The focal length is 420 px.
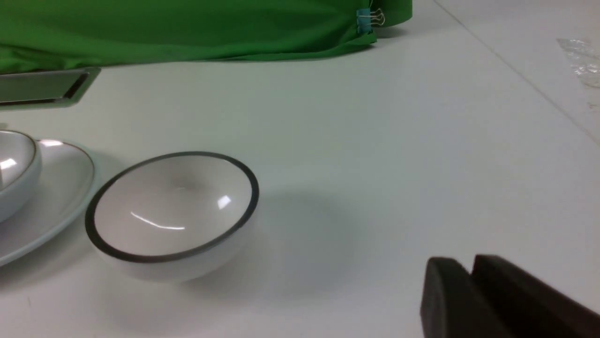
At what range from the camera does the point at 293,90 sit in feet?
1.78

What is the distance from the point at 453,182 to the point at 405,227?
0.253 feet

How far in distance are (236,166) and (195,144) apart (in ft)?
0.48

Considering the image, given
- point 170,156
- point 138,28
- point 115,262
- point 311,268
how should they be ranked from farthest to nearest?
point 138,28, point 170,156, point 311,268, point 115,262

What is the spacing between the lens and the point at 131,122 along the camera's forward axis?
48.9cm

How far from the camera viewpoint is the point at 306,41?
622 millimetres

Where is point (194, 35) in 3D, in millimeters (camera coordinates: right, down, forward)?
(-164, -202, 611)

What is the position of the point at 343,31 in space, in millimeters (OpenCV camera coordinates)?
(52, -213, 623)

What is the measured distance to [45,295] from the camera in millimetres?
296

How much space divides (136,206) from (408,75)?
1.293ft

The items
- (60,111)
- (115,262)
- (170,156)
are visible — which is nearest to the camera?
(115,262)

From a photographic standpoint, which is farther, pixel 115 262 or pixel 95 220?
pixel 95 220

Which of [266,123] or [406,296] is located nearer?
[406,296]

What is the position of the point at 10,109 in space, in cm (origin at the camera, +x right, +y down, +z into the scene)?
(-36.8, -8.3, 52.6)

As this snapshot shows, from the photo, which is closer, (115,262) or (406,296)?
(115,262)

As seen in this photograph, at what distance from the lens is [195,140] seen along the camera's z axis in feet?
1.49

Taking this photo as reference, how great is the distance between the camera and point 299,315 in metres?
0.28

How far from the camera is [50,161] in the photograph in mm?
408

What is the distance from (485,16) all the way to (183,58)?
522 mm

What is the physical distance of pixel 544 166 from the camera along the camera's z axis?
39.4cm

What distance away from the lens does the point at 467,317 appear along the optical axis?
86 mm

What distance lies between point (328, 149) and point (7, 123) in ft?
1.24

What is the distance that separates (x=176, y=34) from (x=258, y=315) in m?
0.47
